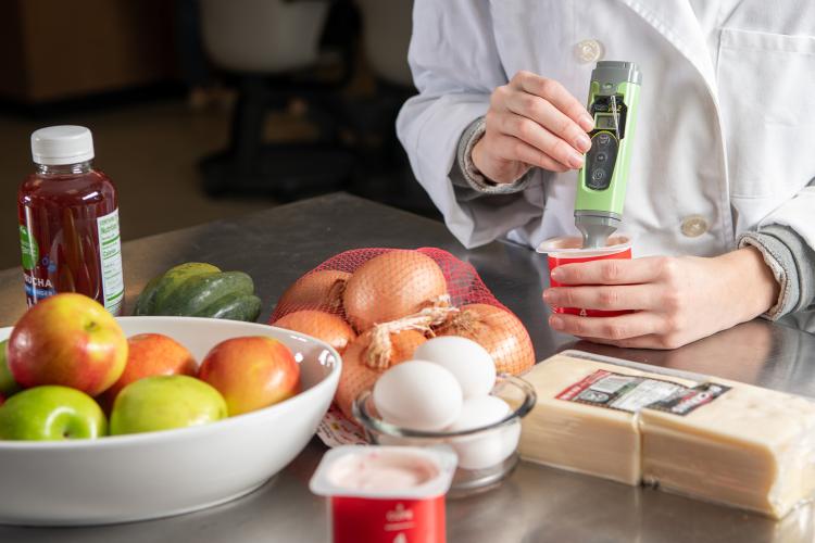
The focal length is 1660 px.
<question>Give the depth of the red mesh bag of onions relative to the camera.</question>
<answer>1113 millimeters</answer>
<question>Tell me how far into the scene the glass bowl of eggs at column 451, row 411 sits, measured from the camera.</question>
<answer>955 millimeters</answer>
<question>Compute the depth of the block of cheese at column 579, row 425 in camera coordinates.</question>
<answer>1008 millimeters</answer>
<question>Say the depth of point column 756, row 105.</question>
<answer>1303 millimeters</answer>
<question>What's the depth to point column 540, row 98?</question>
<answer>1243 millimeters</answer>
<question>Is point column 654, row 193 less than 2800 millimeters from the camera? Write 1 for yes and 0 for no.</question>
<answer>1</answer>
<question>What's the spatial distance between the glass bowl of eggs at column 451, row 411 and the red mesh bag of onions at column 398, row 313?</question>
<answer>169 millimeters</answer>
